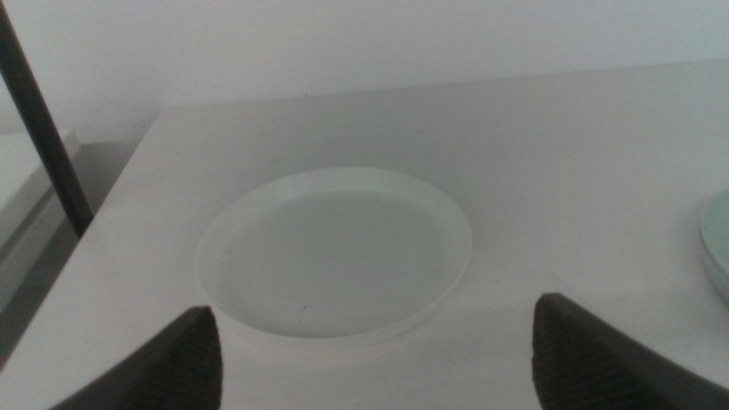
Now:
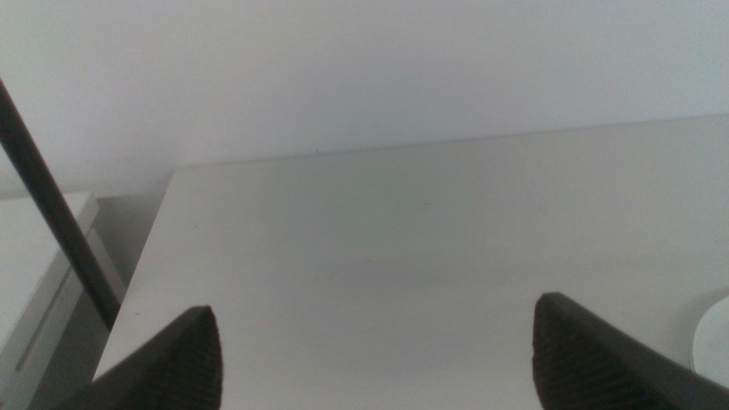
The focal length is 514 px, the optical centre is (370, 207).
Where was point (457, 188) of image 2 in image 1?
[449, 119]
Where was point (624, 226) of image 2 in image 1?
[622, 142]
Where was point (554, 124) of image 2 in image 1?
[547, 67]
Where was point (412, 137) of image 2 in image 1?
[404, 79]
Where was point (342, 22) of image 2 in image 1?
out of view
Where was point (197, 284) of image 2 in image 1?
[176, 197]
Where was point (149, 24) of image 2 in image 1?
out of view
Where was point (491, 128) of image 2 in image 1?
[483, 70]
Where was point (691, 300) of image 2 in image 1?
[695, 197]
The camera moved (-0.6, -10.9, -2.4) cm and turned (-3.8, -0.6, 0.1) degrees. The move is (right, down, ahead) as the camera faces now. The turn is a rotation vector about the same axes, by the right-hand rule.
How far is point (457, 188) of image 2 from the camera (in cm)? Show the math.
In image 1: (449, 119)
Lens distortion: small
Corrected for the turn = (449, 119) rotated by (3.8, 0.6, -0.1) degrees = (455, 83)
Shift in y = 83 - 188 = -105 px
Pixels from centre = 83 - 207 = -124 px
Depth = (focal length × move down - pixels from centre × move ahead) / shift = (514 × (-10.9) - (-124) × (-2.4)) / (-105) = (-5602.6 - 297.6) / (-105) = -5900.2 / (-105) = 56.2 cm
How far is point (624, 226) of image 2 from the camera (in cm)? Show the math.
In image 1: (622, 142)
Lens distortion: small
Corrected for the turn = (622, 142) rotated by (3.8, 0.6, -0.1) degrees = (631, 106)
Shift in y = 106 - 226 = -120 px
Pixels from centre = 106 - 207 = -101 px
Depth = (focal length × move down - pixels from centre × move ahead) / shift = (514 × (-10.9) - (-101) × (-2.4)) / (-120) = (-5602.6 - 242.4) / (-120) = -5845 / (-120) = 48.7 cm
